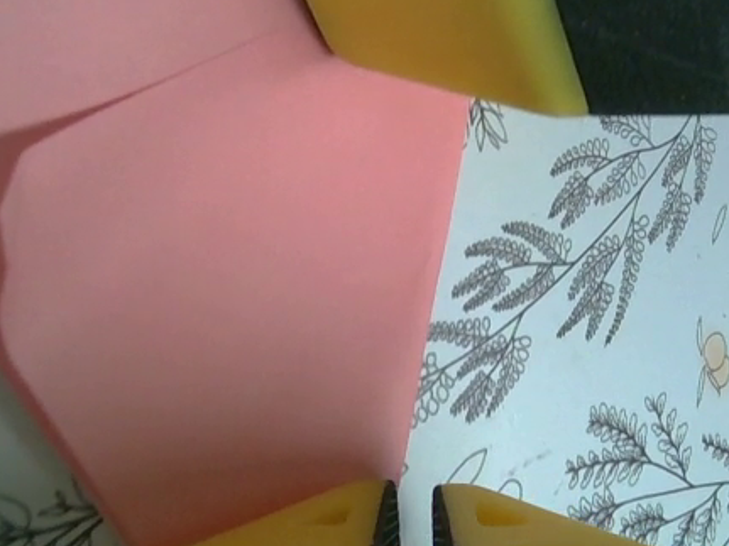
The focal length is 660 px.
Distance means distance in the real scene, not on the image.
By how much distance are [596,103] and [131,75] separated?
2.14 inches

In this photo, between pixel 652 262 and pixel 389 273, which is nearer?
pixel 389 273

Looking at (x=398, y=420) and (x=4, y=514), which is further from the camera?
(x=398, y=420)

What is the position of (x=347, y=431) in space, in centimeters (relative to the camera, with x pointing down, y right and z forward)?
(2.3, -0.2, 9.5)

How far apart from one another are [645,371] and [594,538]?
0.233 feet

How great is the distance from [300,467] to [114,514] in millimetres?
24

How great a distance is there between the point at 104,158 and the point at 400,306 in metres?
0.046

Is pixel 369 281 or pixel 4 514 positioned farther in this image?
pixel 369 281

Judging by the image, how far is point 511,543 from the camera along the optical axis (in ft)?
0.230

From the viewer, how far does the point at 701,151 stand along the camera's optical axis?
0.146 m

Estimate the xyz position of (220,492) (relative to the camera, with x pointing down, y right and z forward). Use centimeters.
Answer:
(2.8, -1.8, 8.5)

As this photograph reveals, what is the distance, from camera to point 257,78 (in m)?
0.089

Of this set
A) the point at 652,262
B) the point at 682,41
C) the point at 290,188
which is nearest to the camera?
the point at 682,41

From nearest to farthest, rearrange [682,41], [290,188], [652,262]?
[682,41] < [290,188] < [652,262]

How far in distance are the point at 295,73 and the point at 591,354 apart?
7.6cm

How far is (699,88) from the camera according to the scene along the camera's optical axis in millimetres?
66

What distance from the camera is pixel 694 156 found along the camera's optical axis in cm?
14.4

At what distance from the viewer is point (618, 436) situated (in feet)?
0.420

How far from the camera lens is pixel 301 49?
3.64 inches

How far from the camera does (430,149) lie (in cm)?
10.4

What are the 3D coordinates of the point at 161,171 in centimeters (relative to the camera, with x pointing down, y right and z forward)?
(-1.2, -2.5, 8.2)

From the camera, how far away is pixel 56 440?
2.96 inches

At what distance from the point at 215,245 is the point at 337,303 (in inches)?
0.76
